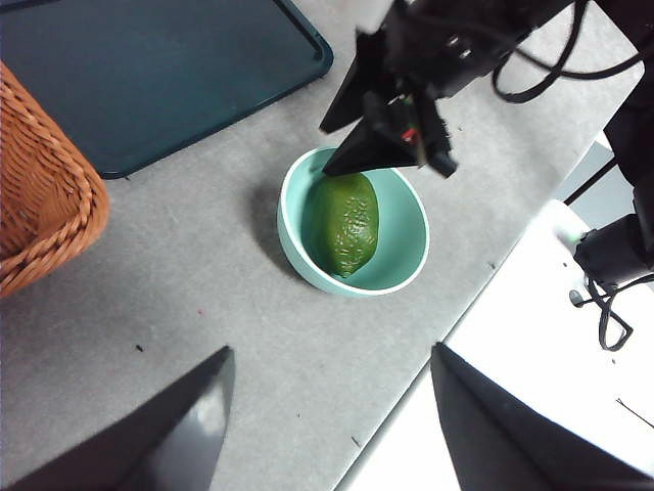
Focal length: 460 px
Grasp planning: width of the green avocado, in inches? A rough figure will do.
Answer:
2
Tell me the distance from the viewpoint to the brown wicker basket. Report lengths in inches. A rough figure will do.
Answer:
11
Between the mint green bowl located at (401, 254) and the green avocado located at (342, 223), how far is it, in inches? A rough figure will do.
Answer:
2
